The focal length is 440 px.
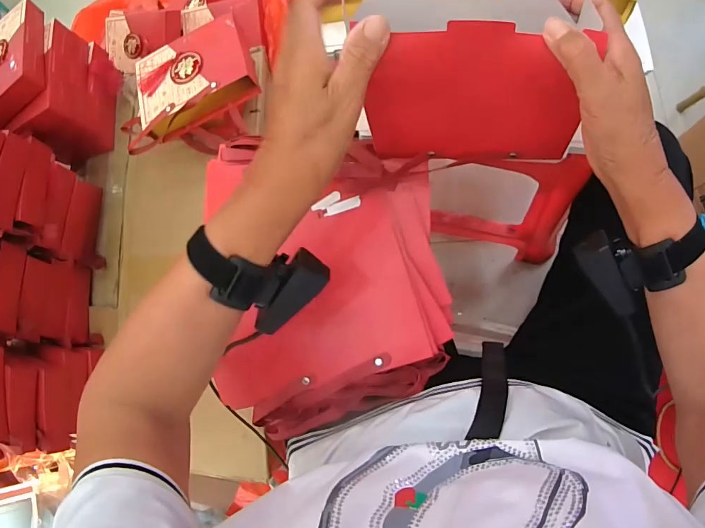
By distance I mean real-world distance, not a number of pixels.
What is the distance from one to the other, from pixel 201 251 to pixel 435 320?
0.732 feet

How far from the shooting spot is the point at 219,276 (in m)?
0.282

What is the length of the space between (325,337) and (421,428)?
0.425 ft

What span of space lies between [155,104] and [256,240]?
0.401 metres

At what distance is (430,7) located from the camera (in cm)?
24.5

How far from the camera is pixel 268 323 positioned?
13.31 inches

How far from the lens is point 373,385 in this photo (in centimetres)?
40.7

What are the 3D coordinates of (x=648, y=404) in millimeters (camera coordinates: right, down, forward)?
(325, 173, 392)

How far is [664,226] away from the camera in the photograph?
23.6cm

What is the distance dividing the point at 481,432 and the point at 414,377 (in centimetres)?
11.2

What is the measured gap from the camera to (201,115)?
21.88 inches

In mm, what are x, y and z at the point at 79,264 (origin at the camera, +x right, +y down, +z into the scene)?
(-454, 17, 625)

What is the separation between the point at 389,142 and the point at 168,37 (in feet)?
1.941

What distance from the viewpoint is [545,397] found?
0.333 m

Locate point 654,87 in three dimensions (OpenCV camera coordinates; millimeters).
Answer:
(711, -393, 782)

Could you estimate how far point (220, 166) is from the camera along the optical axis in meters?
0.430

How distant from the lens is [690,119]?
75.9 cm

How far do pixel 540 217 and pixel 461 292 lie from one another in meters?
0.295
